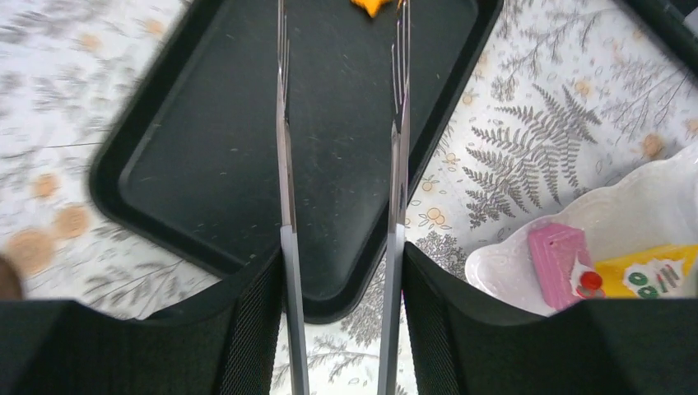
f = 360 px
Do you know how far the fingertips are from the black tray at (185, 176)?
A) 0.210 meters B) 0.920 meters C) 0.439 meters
A
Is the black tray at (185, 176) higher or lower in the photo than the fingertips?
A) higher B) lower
A
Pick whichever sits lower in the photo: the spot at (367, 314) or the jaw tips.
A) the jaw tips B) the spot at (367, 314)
B
